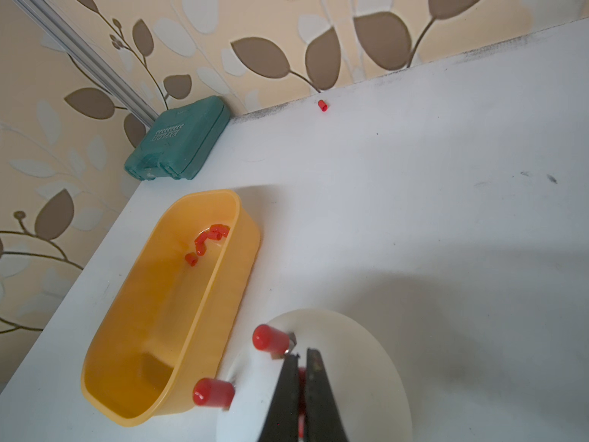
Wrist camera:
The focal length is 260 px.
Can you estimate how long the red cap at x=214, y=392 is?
approximately 2.2 cm
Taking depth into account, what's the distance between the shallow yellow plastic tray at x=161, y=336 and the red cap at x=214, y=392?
approximately 27.9 cm
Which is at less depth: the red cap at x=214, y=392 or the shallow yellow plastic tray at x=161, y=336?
the red cap
